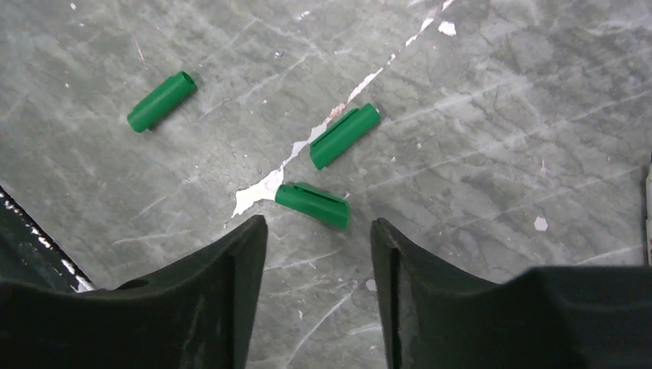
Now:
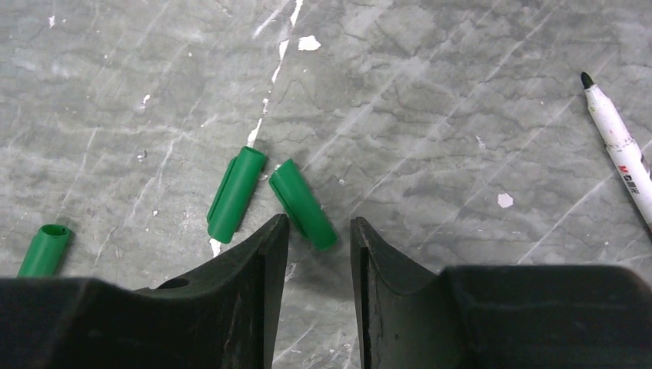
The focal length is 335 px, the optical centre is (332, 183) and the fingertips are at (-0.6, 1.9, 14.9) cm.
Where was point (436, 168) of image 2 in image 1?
[497, 171]
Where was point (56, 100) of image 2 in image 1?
out of view
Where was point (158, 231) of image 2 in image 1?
[259, 117]
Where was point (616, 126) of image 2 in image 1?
out of view
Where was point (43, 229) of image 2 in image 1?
[180, 74]
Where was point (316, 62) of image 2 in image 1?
[446, 45]
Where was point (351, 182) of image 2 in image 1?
[426, 150]
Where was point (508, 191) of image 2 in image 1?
[547, 217]
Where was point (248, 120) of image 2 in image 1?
[372, 64]
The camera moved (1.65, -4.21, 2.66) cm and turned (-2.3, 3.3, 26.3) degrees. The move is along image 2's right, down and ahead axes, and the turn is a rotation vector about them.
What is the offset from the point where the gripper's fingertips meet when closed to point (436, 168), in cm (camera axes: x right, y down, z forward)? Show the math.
Same point in image 1: (497, 171)
Lens distortion: small
Without the rotation = (497, 171) rotated by (2.3, -3.3, -26.3) degrees = (451, 92)
Shift in y = 92 − 168 = -76 px
Pixels from centre = 92 − 183 = -91 px
Depth = (focal length × move down − pixels from centre × move ahead) / shift = (335 × (-4.21) − (-91) × 2.66) / (-76) = (-1410.35 − (-242.06)) / (-76) = -1168.29 / (-76) = 15.4 cm
Right of the camera = (x − centre x) × depth / focal length = (436 − 332) × 15.4 / 335 = 4.8 cm
Down from the camera = (y − centre y) × depth / focal length = (168 − 183) × 15.4 / 335 = -0.7 cm
Offset = (right, down, depth) − fingertips = (4.8, -0.7, 15.4) − (-0.6, 1.9, 14.9) = (5.4, -2.6, 0.5) cm
Is that point where the fingertips would close? no
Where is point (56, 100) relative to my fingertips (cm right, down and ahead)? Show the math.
Same point in image 1: out of view, so can't triangulate
Estimated depth ≈ 14.2 cm
Right of the camera ≈ -11.9 cm
Down from the camera ≈ -3.6 cm
Offset = (right, down, depth) − fingertips = (-11.9, -3.6, 14.2) − (-0.6, 1.9, 14.9) = (-11.3, -5.5, -0.7) cm
Is that point where the fingertips would close? no
